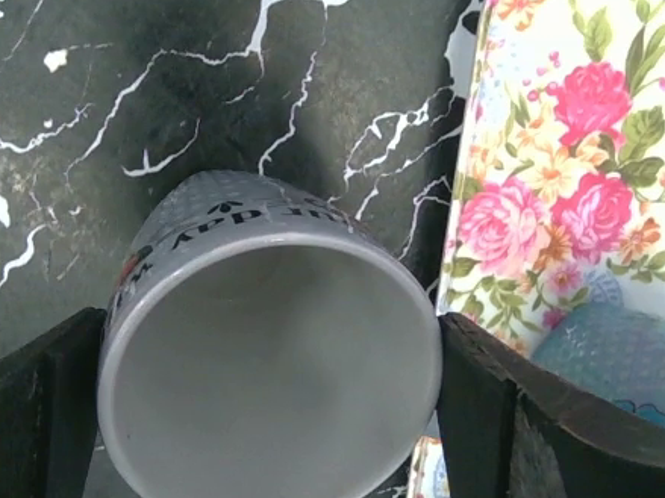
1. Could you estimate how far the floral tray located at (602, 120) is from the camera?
21.6 centimetres.
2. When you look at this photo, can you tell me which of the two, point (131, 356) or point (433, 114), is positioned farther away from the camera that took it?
Point (433, 114).
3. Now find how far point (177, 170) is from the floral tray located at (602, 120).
13.7 centimetres.
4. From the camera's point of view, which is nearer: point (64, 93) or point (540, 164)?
Point (64, 93).
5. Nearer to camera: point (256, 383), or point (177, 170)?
Point (256, 383).
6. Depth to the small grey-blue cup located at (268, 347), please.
17.3 centimetres.
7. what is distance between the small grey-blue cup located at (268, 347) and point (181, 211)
4.5 centimetres.
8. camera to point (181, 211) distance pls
15.2 centimetres.
